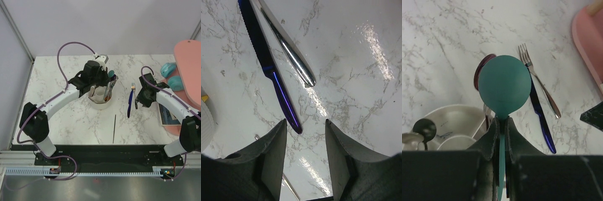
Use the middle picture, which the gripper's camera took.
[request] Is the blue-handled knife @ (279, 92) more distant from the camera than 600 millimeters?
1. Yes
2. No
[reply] 2
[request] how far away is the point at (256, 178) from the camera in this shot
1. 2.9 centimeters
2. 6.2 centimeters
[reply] 2
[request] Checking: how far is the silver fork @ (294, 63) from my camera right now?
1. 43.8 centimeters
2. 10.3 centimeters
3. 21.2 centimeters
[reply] 3
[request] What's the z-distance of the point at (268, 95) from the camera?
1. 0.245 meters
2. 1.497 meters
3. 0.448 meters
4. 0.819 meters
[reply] 1
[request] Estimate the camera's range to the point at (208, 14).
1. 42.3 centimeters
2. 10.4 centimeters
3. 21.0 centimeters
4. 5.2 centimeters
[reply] 3
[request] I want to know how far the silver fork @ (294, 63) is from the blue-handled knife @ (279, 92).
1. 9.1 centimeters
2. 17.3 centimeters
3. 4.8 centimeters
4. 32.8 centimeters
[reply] 3
